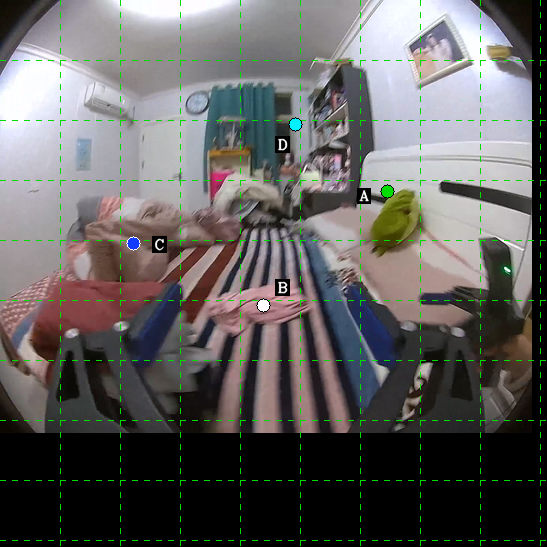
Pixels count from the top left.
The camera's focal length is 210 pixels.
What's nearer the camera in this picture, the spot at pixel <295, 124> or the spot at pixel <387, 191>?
The spot at pixel <387, 191>.
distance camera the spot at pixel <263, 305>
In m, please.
0.572 m.
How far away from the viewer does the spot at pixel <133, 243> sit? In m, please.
0.652 m.
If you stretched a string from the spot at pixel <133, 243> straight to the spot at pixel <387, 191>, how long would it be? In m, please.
1.450 m.
